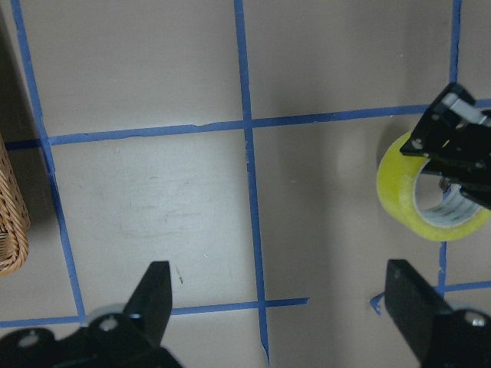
For the next grasp on the tape, shift left or shift right? Tell me briefly.
Right, I think.
Robot, how far forward along the gripper's pointing direction is the tape from your fingertips? (in cm) Tell me briefly.
Estimated 19.5 cm.
